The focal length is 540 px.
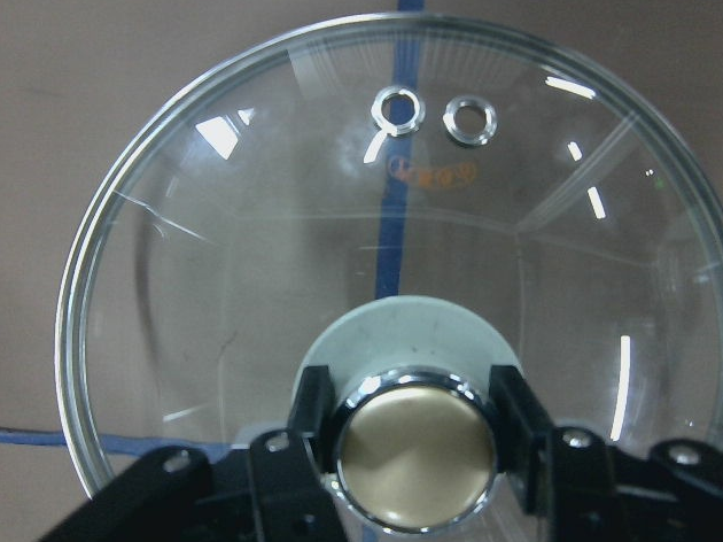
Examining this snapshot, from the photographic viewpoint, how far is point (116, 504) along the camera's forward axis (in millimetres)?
93

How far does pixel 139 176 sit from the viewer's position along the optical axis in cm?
18.6

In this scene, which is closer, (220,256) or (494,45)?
(494,45)

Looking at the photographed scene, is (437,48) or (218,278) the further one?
(218,278)

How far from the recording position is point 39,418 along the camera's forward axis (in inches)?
9.17

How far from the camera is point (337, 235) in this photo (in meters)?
0.206

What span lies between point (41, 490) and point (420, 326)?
20.2 centimetres

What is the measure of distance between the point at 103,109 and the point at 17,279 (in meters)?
0.078

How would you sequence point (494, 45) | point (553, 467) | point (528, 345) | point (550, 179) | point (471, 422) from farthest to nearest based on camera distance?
point (528, 345), point (550, 179), point (494, 45), point (471, 422), point (553, 467)

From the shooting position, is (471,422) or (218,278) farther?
(218,278)

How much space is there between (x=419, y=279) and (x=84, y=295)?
0.121 meters

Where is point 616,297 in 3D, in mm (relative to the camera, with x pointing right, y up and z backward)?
(100, -11, -207)

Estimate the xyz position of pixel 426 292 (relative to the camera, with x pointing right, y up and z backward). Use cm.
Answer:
(2.6, -0.9, -21.6)

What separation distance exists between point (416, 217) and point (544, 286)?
0.189ft

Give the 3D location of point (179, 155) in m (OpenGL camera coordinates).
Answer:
(-0.064, 0.041, -0.191)

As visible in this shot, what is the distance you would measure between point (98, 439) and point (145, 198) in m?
0.090

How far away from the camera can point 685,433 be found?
0.702ft

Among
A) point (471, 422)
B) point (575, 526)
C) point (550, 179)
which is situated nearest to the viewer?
point (575, 526)

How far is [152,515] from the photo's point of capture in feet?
0.298

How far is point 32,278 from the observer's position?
21.9cm

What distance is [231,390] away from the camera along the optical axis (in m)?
0.226

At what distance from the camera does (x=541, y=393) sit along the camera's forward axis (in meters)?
0.223

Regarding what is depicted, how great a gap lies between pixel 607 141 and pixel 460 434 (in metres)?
0.122
